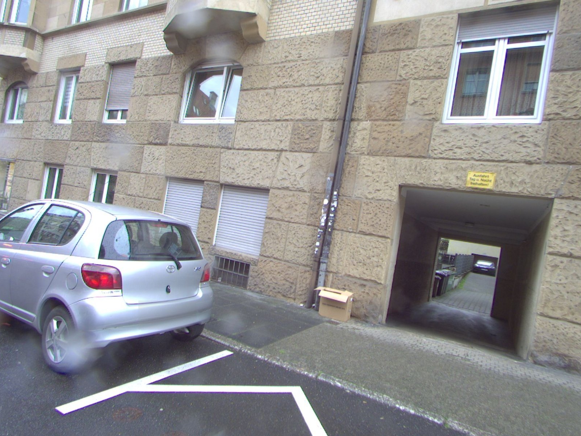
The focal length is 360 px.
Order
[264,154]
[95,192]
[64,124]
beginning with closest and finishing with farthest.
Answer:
[264,154] → [95,192] → [64,124]

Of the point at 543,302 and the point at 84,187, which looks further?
the point at 84,187

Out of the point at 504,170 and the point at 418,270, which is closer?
the point at 504,170

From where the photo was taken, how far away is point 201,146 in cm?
867

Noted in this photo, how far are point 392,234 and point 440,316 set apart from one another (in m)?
6.01

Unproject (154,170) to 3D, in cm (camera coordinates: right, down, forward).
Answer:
(-359, -121, 947)

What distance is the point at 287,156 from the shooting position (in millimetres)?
7416

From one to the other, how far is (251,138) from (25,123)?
1069 centimetres

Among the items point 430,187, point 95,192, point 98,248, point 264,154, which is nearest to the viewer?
point 98,248

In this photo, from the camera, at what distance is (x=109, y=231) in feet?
10.9

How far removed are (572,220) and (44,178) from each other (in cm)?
1472

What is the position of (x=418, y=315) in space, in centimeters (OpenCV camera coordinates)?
(366, 267, 1017)

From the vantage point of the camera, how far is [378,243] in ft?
20.5

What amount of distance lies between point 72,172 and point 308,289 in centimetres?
908

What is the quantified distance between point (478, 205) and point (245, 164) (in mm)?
4883

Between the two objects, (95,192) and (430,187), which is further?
(95,192)

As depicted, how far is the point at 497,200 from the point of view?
20.1 feet

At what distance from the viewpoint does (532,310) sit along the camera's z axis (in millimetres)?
5900

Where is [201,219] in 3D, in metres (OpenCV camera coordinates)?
(-2.10, 0.04, 8.45)

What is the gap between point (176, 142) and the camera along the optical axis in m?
9.13

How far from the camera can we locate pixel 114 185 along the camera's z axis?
12.1 m

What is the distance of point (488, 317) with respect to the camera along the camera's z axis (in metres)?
13.0

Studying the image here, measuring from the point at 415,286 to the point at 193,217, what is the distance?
746cm
